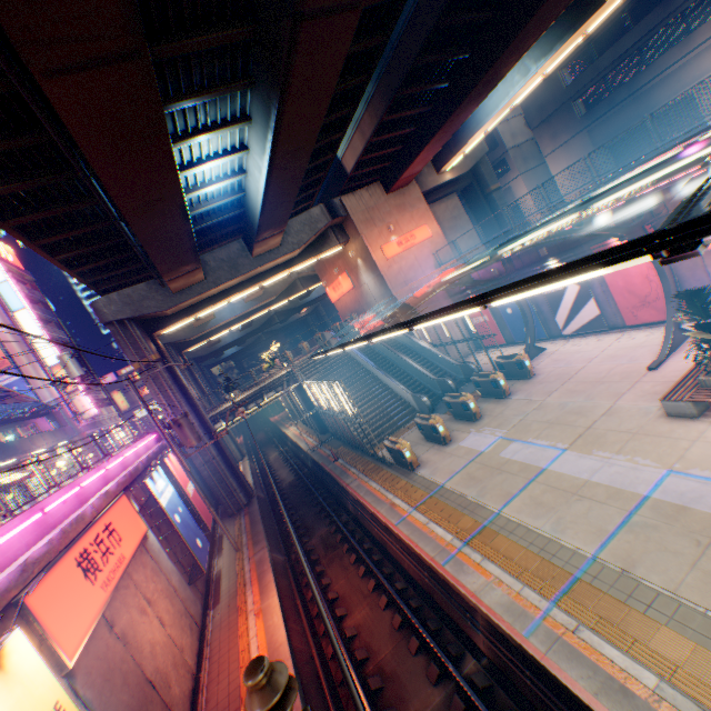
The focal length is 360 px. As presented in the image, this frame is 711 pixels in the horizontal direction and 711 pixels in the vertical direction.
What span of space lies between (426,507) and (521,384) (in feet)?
29.2

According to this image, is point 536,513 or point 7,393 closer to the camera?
point 536,513

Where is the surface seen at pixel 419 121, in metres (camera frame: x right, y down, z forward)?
(3.74, -13.70, 20.83)

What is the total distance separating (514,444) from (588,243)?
35.3ft

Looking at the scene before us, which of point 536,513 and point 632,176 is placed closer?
point 632,176

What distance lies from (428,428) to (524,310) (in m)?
9.58

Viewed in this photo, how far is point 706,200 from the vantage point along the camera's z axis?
9.94 ft

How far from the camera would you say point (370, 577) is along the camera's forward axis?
42.3 feet

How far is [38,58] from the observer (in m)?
6.23

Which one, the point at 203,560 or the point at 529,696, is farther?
the point at 203,560

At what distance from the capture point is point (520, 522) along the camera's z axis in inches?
391

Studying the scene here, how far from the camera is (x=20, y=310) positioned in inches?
1538

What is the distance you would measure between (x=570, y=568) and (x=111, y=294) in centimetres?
2443

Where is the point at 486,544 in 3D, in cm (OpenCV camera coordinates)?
(360, 522, 980)

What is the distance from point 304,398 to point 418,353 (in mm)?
9712

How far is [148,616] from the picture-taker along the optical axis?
33.0ft

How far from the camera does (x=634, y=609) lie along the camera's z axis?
6.61 m

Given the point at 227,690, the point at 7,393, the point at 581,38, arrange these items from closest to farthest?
the point at 227,690
the point at 581,38
the point at 7,393

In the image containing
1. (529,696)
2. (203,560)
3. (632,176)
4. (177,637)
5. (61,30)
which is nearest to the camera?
(61,30)

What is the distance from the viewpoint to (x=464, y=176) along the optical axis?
31609mm

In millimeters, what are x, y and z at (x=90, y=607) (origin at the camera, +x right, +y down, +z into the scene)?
(-5904, 5607, 7922)

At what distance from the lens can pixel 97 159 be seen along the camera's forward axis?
29.6 feet

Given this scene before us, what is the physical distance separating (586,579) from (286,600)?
1027 centimetres
